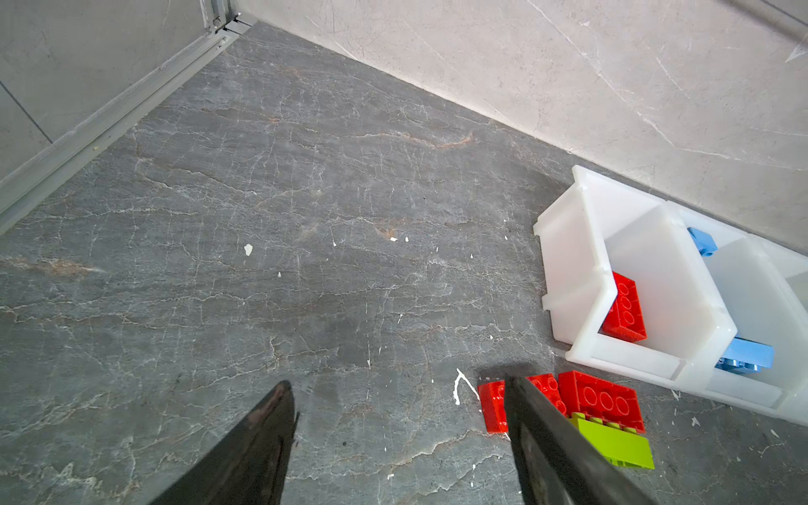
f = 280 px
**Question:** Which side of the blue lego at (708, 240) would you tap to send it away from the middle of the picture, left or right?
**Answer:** left

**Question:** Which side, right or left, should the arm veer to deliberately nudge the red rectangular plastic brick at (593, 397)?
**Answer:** right

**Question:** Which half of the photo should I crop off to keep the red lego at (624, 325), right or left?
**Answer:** left

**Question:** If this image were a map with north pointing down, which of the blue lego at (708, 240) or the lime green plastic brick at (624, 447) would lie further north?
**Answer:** the lime green plastic brick

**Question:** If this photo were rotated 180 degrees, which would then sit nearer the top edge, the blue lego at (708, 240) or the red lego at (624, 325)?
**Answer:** the red lego

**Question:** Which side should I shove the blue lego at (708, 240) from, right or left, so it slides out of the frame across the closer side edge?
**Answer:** left

